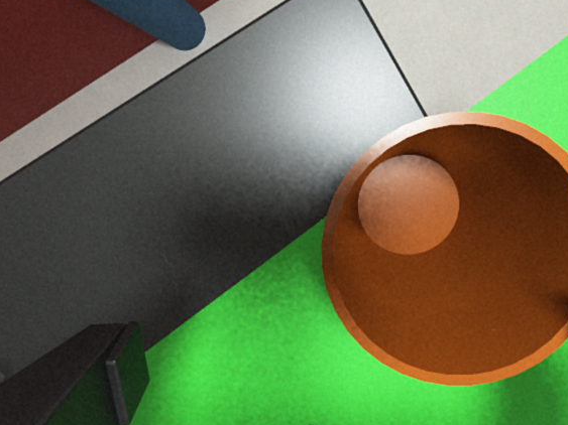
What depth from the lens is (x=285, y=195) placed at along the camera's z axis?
0.23 metres

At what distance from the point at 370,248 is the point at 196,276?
0.08 meters

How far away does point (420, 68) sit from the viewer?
3.285ft

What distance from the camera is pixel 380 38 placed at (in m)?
0.21

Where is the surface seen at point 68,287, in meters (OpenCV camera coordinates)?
(-0.101, 0.035, 0.242)

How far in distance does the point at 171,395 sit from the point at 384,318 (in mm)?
138

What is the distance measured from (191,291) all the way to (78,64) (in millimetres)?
853

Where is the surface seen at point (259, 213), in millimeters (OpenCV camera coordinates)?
(-11, 0, 227)

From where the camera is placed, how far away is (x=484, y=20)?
0.97 m

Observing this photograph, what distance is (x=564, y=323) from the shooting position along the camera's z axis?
12.5 cm

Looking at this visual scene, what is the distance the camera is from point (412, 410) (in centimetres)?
23.3

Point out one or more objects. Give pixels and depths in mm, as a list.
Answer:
- cup (463, 248): 195 mm

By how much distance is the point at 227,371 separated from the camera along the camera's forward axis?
0.24 m

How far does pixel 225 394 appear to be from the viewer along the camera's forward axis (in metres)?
0.24
